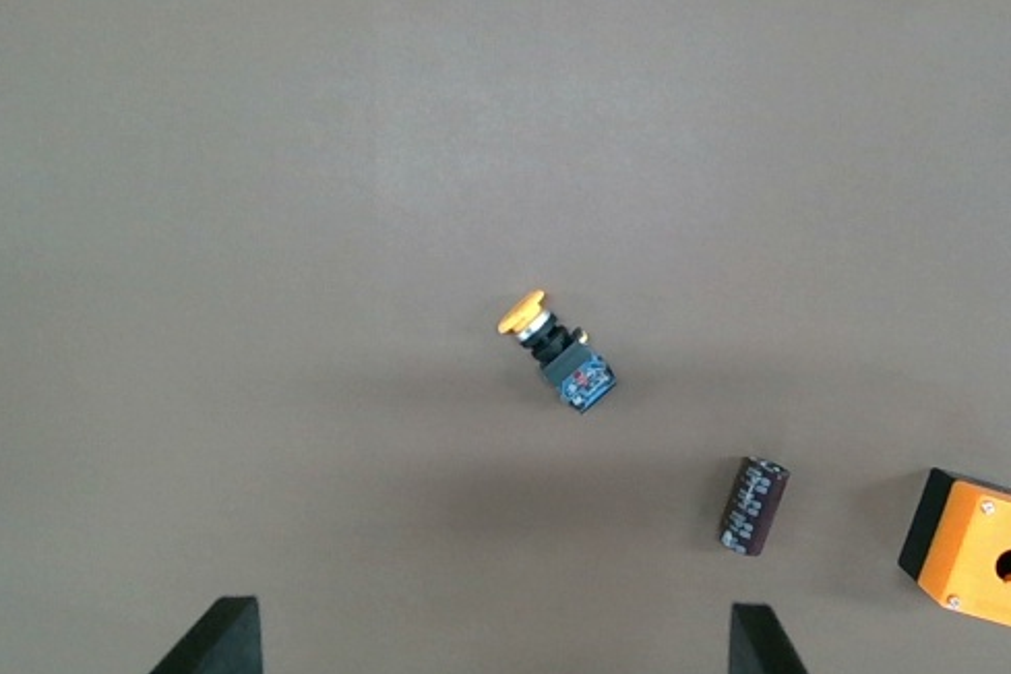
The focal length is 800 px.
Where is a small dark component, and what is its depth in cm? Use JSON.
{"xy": [759, 484], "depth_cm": 53.1}
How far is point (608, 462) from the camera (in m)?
0.55
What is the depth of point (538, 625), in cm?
56.6
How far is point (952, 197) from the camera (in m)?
0.53
